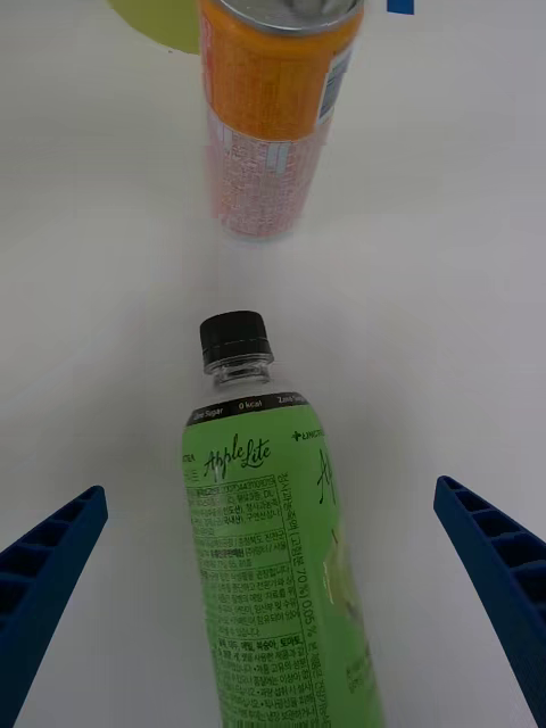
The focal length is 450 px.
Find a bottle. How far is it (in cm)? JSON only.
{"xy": [281, 600], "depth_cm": 15.9}
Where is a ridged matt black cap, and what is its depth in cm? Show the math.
Position in the image: (221, 337)
Opposite edges: (202, 341), (266, 334)
Size in the image = sqrt((266 - 202)^2 + (341 - 334)^2) = 64 px
Physical size: about 2.9 cm
Distance = focal length * physical size / size in the image = 450 * 2.9 / 64 = 20.4 cm
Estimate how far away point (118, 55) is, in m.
0.27
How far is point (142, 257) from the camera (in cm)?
24.6
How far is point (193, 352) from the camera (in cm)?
23.8
